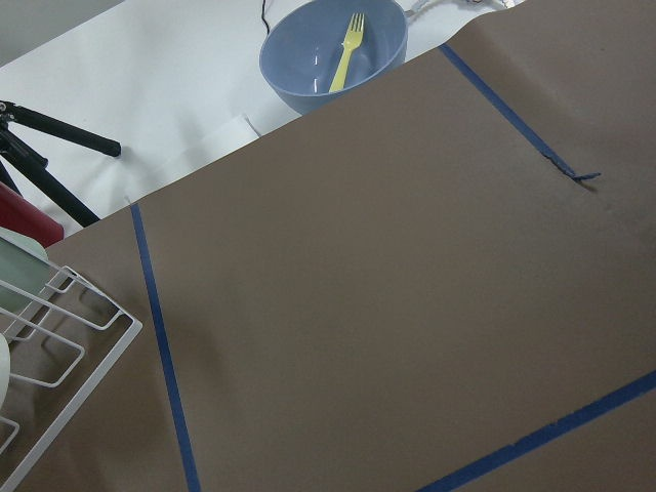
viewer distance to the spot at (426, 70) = 526 millimetres.
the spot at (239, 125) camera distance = 715 millimetres.
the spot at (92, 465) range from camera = 409 millimetres.
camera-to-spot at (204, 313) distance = 454 millimetres.
